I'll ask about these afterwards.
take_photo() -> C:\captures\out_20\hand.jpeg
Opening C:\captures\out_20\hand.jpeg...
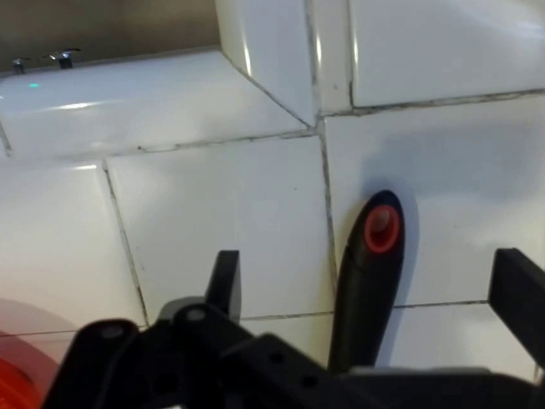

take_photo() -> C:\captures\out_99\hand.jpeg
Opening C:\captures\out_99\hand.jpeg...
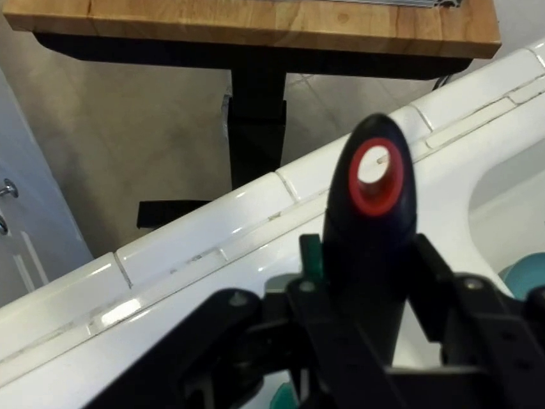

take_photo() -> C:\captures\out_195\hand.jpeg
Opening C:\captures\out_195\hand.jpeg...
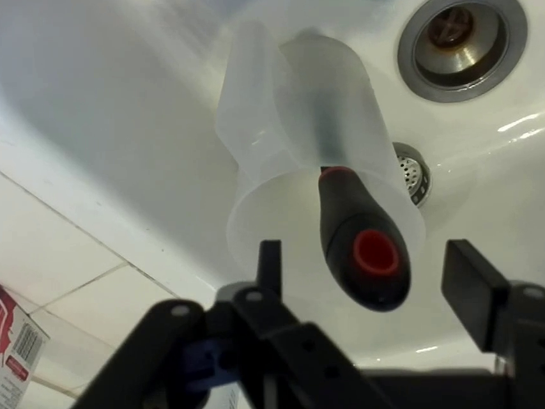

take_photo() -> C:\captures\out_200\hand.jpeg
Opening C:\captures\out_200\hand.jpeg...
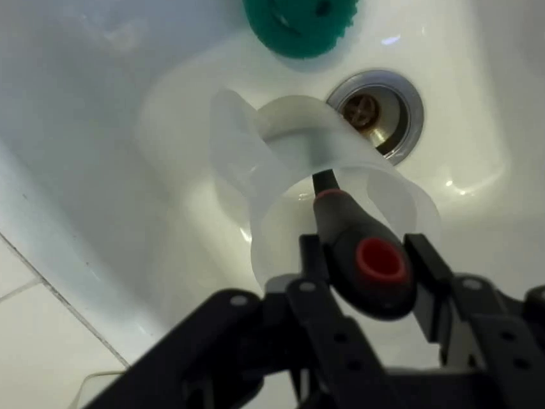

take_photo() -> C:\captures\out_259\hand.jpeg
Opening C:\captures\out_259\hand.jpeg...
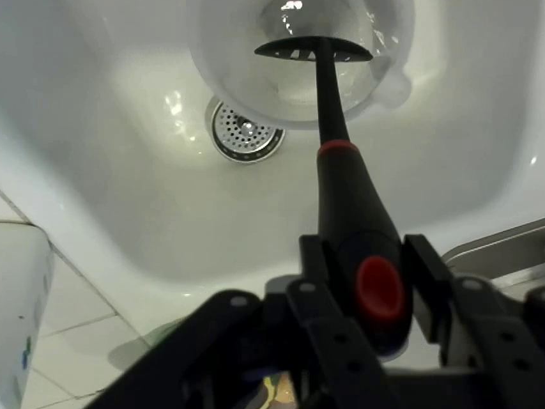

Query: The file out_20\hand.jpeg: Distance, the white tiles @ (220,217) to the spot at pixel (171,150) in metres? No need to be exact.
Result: 0.04 m.
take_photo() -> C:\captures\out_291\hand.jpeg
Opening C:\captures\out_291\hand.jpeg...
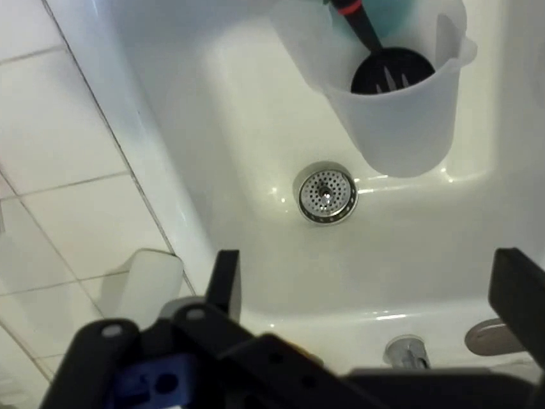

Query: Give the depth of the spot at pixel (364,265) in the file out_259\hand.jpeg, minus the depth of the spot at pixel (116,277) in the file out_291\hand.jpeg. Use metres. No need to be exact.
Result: -0.35 m.
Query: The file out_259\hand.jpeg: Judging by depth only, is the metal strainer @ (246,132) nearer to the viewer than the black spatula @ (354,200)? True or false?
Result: False.
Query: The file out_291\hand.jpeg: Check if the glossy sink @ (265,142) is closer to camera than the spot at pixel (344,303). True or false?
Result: False.
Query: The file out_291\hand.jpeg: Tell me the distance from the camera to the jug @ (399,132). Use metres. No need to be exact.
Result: 0.59 m.
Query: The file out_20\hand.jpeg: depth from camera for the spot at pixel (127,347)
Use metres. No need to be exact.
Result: 0.10 m.
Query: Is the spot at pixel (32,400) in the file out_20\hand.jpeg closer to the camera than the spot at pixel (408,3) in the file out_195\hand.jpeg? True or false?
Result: True.
